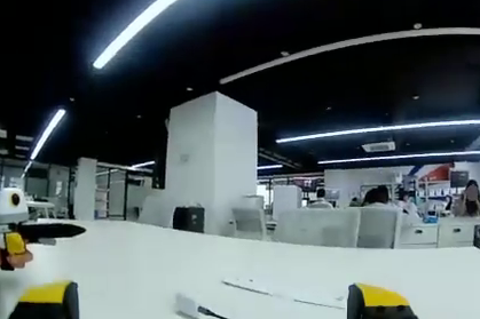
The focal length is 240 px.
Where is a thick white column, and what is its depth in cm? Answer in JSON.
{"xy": [213, 129], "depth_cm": 324.9}
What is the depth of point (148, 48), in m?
2.698
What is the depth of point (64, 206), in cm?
554.6
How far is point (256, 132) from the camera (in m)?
3.940
